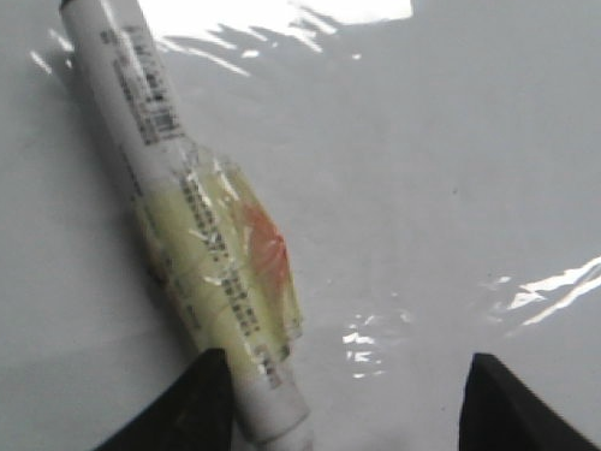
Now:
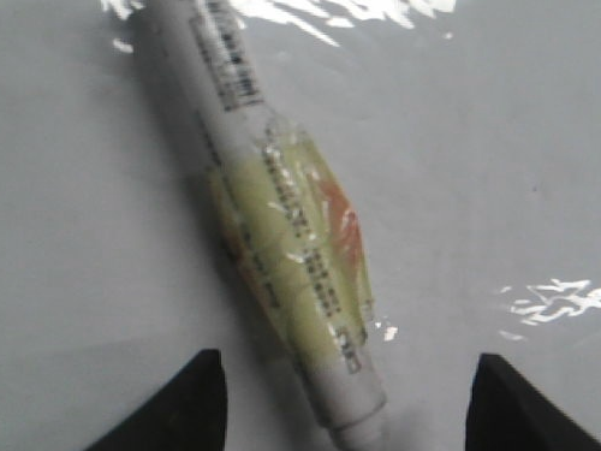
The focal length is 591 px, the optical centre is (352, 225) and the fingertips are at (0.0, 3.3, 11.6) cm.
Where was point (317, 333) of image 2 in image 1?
[237, 352]
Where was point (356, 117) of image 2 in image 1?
[275, 142]
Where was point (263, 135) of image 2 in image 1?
[183, 166]
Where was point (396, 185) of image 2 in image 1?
[320, 203]
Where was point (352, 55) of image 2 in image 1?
[266, 84]
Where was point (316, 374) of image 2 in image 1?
[237, 391]
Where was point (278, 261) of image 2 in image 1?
[197, 284]
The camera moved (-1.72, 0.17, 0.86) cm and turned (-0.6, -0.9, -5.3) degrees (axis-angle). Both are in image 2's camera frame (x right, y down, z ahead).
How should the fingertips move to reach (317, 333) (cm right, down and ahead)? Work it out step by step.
In image 1: (237, 352)
Lens distortion: small
Corrected for the turn = (237, 352) rotated by (0.6, 0.9, 5.3) degrees = (236, 335)
Shift in x = 236 - 317 = -81 px
Pixels from centre = 236 - 352 = -116 px
Depth = (focal length · move right - pixels from centre · move ahead) / shift = (591 · (-1.72) - (-116) · 0.86) / (-81) = (-1016.52 - (-99.76)) / (-81) = -916.76 / (-81) = 11.3 cm
Right of the camera = (x - centre x) · depth / focal length = (317 - 352) · 11.3 / 591 = -0.7 cm
Down from the camera = (y - centre y) · depth / focal length = (333 - 225) · 11.3 / 591 = 2.1 cm
Offset = (right, down, depth) - fingertips = (-0.7, 2.1, 11.3) - (0.0, 3.3, 11.6) = (-0.7, -1.2, -0.3) cm
Is that point where the fingertips would close? maybe
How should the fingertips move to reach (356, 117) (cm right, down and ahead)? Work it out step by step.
In image 1: (275, 142)
Lens distortion: small
Corrected for the turn = (275, 142) rotated by (0.6, 0.9, 5.3) degrees = (293, 130)
Shift in x = 293 - 356 = -63 px
Pixels from centre = 293 - 352 = -59 px
Depth = (focal length · move right - pixels from centre · move ahead) / shift = (591 · (-1.72) - (-59) · 0.86) / (-63) = (-1016.52 - (-50.74)) / (-63) = -965.78 / (-63) = 15.3 cm
Right of the camera = (x - centre x) · depth / focal length = (356 - 352) · 15.3 / 591 = 0.1 cm
Down from the camera = (y - centre y) · depth / focal length = (117 - 225) · 15.3 / 591 = -2.8 cm
Offset = (right, down, depth) - fingertips = (0.1, -2.8, 15.3) - (0.0, 3.3, 11.6) = (0.1, -6.1, 3.7) cm
Is that point where the fingertips would close? no
